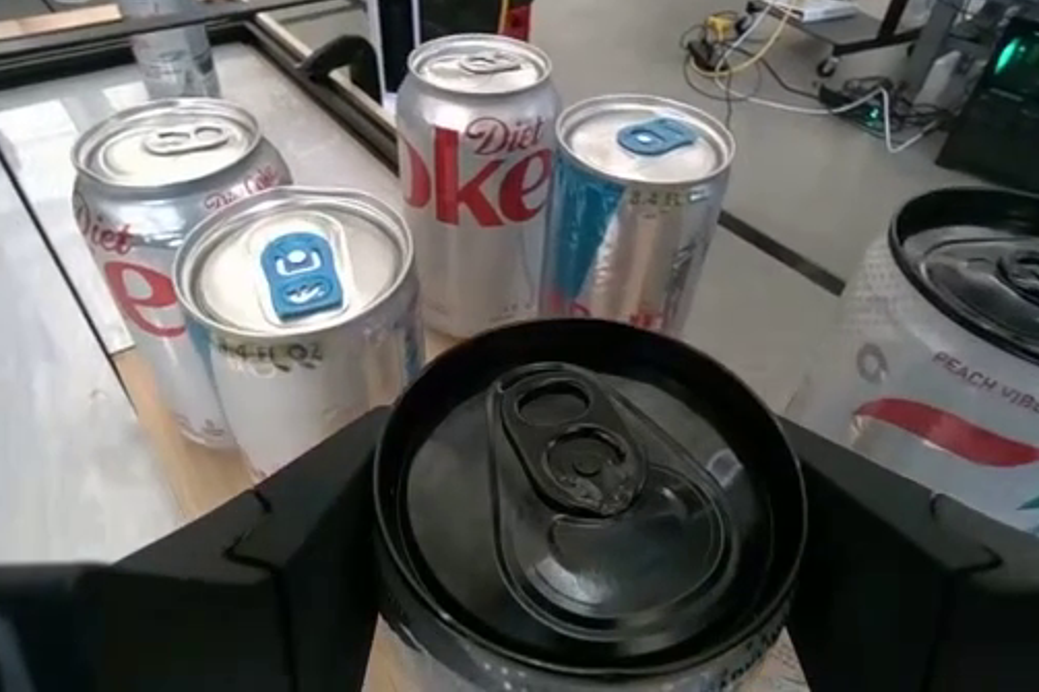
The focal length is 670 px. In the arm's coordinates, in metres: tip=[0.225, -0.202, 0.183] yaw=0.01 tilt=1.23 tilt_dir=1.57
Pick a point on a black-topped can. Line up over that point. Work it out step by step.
Black-topped can: pixel (587, 474)
Spot straight below the gripper: (576, 439)
Offset right in the picture ≈ -0.002 m
Offset up in the picture ≈ -0.019 m
Picture right, in the arm's axes = (cos(yaw), sin(yaw)) = (cos(0.01), sin(0.01)) = (1.000, 0.010)
Picture up, in the arm's axes = (-sin(yaw), cos(yaw)) = (-0.010, 1.000)
Move = offset right * picture right + offset up * picture up = -0.002 * (1.000, 0.010) + (-0.019) * (-0.010, 1.000) = (-0.002, -0.019) m
Target = tip + move = (0.225, -0.202) + (-0.002, -0.019) = (0.223, -0.221) m
Distance to move = sqrt((-0.002)^2 + (-0.019)^2) = 0.019 m
Already lined up (within 0.02 m)? 0.019 < 0.02, so yes
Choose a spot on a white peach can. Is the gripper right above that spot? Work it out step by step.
White peach can: pixel (1009, 362)
Spot straight below the gripper: (576, 439)
Offset right in the picture ≈ 0.069 m
Offset up in the picture ≈ 0.007 m
Picture right, in the arm's axes = (cos(yaw), sin(yaw)) = (cos(0.01), sin(0.01)) = (1.000, 0.010)
Picture up, in the arm's axes = (-sin(yaw), cos(yaw)) = (-0.010, 1.000)
Move = offset right * picture right + offset up * picture up = 0.069 * (1.000, 0.010) + 0.007 * (-0.010, 1.000) = (0.069, 0.008) m
Target = tip + move = (0.225, -0.202) + (0.069, 0.008) = (0.294, -0.194) m
Distance to move = sqrt(0.069^2 + 0.008^2) = 0.069 m
Lined up (within 0.02 m)? 0.069 >= 0.02, so no
